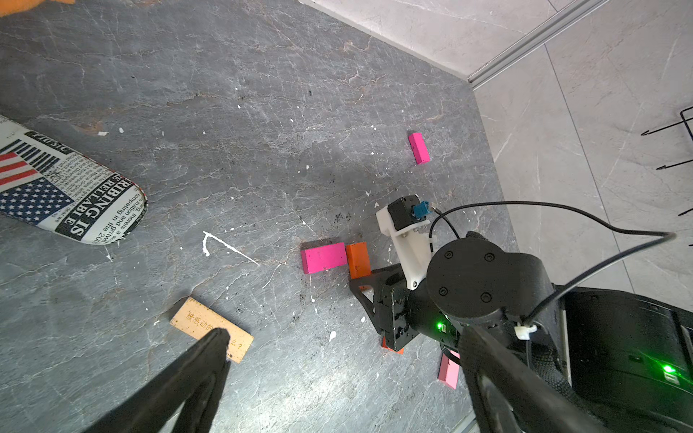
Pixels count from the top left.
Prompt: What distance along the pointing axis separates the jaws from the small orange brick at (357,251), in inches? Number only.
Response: 8.6

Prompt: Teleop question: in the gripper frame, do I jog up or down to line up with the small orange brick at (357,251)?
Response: down

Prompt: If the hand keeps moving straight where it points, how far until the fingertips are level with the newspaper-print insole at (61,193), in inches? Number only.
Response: 4.3

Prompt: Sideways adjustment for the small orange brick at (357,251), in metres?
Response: right: 0.018

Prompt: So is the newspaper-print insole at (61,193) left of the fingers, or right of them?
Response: left

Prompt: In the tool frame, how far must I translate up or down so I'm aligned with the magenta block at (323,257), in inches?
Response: down: 4.3

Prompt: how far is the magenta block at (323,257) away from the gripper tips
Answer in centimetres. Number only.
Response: 22.2

